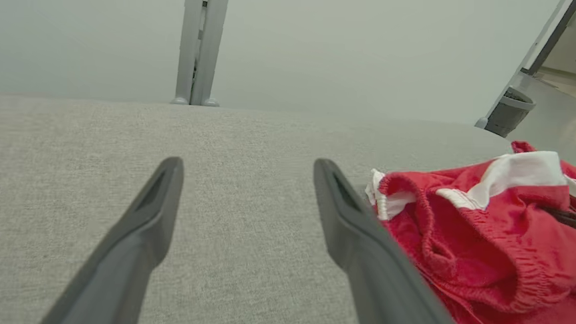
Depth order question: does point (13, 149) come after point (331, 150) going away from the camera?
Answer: no
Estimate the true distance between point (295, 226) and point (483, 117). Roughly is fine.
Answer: approximately 1103 millimeters
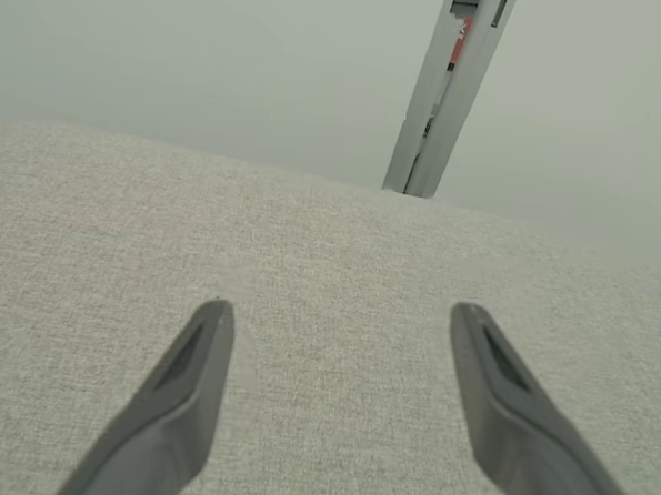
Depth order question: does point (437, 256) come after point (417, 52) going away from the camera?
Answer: no
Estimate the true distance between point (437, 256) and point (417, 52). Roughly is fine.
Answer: approximately 390 millimeters
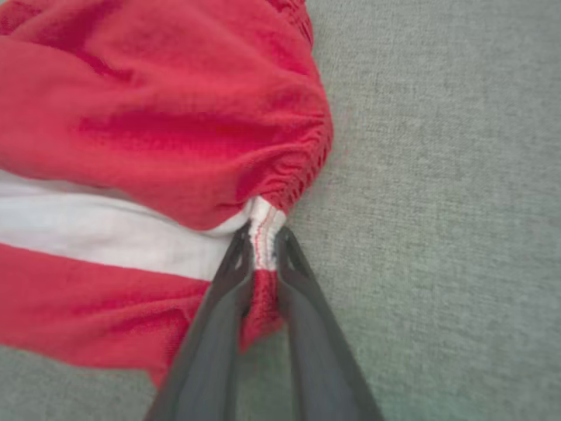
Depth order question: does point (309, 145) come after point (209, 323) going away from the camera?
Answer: yes
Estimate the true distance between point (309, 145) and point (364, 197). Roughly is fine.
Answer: approximately 29 millimeters
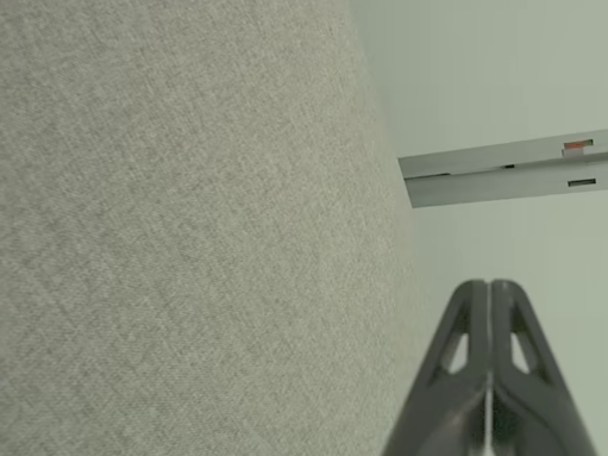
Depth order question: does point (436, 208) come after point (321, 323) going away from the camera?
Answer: yes
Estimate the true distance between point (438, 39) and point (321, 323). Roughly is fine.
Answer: approximately 466 millimeters
